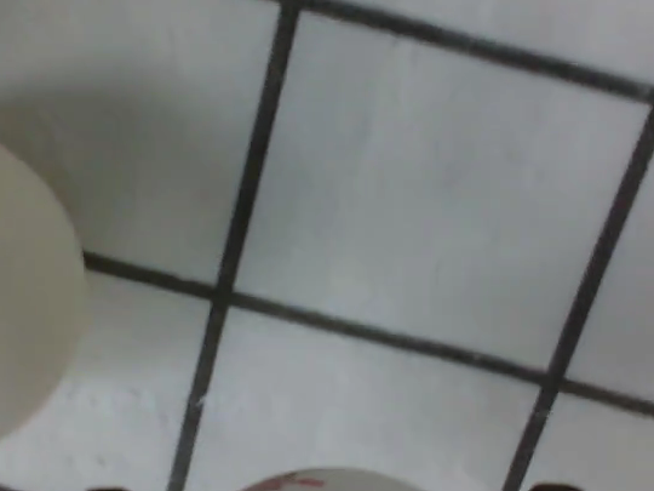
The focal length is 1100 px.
> How far does the point at <44, 4> lie from the point of view of this shot? Measure in cm.
roughly 13 centimeters
> Using depth, how far is the point at <440, 409> from the point at <470, 152>? Measure in cm.
roughly 4 centimeters
> Does the point at <315, 258> sit beyond the 21 centimeters mark from the camera? True or false?
false
> Is the separation between the point at <470, 152> and the camera under 30 centimeters? True or false?
true
> What's the distance to the point at <457, 383> from the camera position? Measure in cm.
roughly 15 centimeters
> Range to the point at <440, 409>? Measure in cm.
roughly 15 centimeters
> So how far away from us is the point at <503, 317> in this picture? Measure in cm.
roughly 15 centimeters
> Judging from the image, how far is the point at <44, 4> from the point at <457, 383>? Measure in cm.
roughly 7 centimeters
